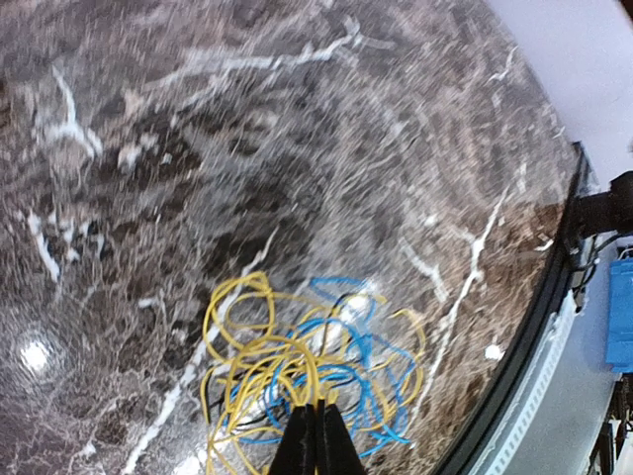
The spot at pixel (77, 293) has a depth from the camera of 5.9 in.
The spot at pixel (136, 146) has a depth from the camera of 6.8 in.
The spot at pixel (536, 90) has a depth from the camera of 17.4 in.
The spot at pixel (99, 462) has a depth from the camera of 5.4 in.
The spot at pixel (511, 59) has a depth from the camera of 16.4 in.
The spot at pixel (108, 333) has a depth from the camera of 6.0 in.
